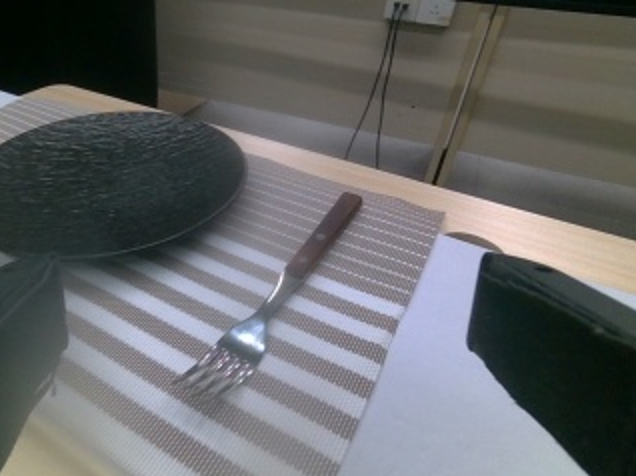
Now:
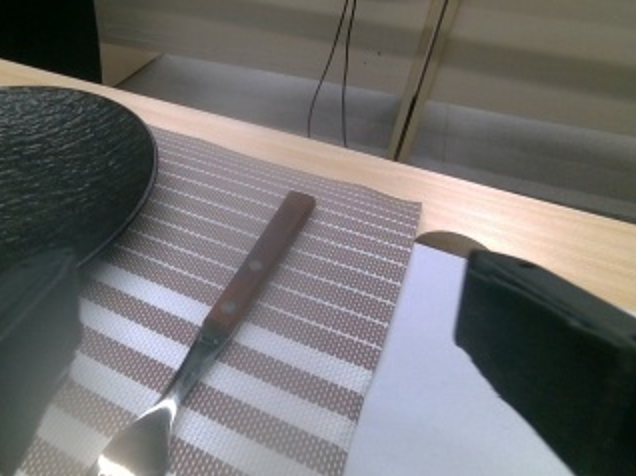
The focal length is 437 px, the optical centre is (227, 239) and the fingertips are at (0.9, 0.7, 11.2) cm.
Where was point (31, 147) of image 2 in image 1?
[146, 154]
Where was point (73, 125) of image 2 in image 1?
[177, 140]
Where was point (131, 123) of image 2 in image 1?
[223, 140]
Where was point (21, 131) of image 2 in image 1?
[137, 143]
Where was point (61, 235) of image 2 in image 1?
[178, 210]
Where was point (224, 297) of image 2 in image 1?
[299, 254]
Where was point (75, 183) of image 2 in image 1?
[182, 179]
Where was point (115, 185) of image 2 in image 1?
[214, 181]
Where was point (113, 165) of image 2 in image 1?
[210, 168]
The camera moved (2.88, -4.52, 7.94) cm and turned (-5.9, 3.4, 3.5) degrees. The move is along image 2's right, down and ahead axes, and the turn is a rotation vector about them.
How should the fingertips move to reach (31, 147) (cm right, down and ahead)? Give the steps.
In image 1: (146, 154)
Lens distortion: small
With the camera's turn undone = (146, 154) rotated by (5.9, -3.4, -3.5) degrees = (110, 111)
Disparity in x = 110 - 31 = 79 px
Pixels from centre = 110 - 227 = -117 px
Depth = (focal length * move right - pixels from centre * move ahead) / disparity = (437 * 2.88 - (-117) * 7.94) / 79 = (1258.56 - (-928.98)) / 79 = 2187.54 / 79 = 27.7 cm
Right of the camera = (x - centre x) * depth / focal length = (31 - 227) * 27.7 / 437 = -12.4 cm
Down from the camera = (y - centre y) * depth / focal length = (147 - 239) * 27.7 / 437 = -5.8 cm
Offset = (right, down, depth) - fingertips = (-12.4, -5.8, 27.7) - (0.9, 0.7, 11.2) = (-13.3, -6.5, 16.5) cm
Between the fingers? no
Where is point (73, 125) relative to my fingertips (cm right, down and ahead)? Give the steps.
In image 1: (177, 140)
Lens distortion: small
With the camera's turn undone = (177, 140) rotated by (5.9, -3.4, -3.5) degrees = (141, 94)
Disparity in x = 141 - 73 = 68 px
Pixels from centre = 141 - 227 = -86 px
Depth = (focal length * move right - pixels from centre * move ahead) / disparity = (437 * 2.88 - (-86) * 7.94) / 68 = (1258.56 - (-682.84)) / 68 = 1941.4 / 68 = 28.6 cm
Right of the camera = (x - centre x) * depth / focal length = (73 - 227) * 28.6 / 437 = -10.1 cm
Down from the camera = (y - centre y) * depth / focal length = (125 - 239) * 28.6 / 437 = -7.5 cm
Offset = (right, down, depth) - fingertips = (-10.1, -7.5, 28.6) - (0.9, 0.7, 11.2) = (-11.0, -8.2, 17.4) cm
Between the fingers? no
